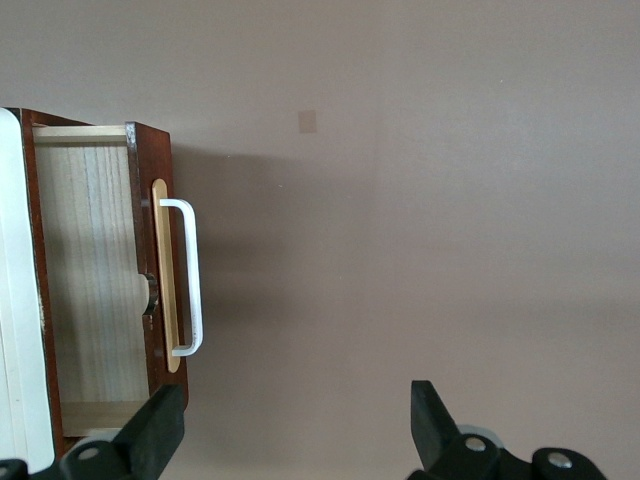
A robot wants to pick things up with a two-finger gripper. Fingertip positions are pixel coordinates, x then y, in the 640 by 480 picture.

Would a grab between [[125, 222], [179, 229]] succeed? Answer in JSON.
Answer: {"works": true}

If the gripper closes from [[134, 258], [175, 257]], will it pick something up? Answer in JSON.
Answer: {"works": true}

